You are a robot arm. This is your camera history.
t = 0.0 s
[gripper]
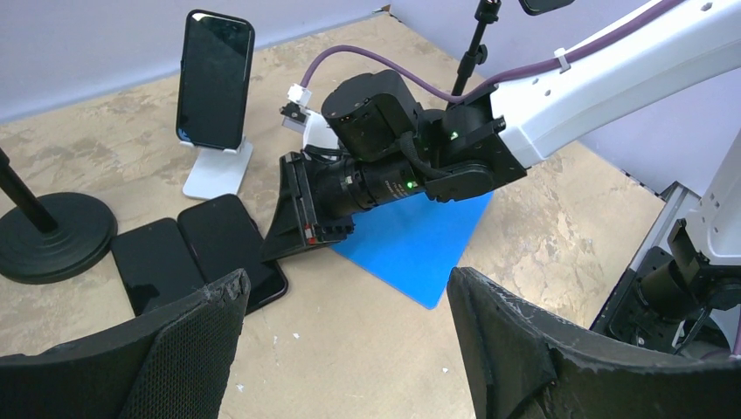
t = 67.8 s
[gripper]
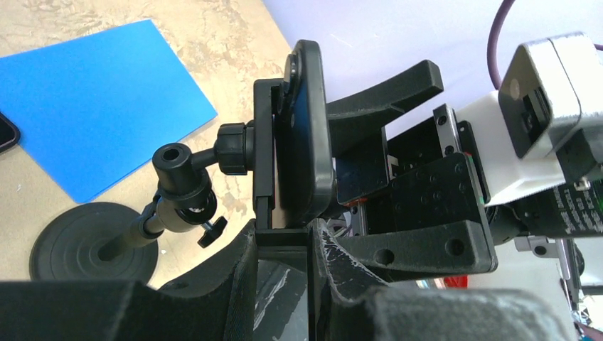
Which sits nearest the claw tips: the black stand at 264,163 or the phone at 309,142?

black stand

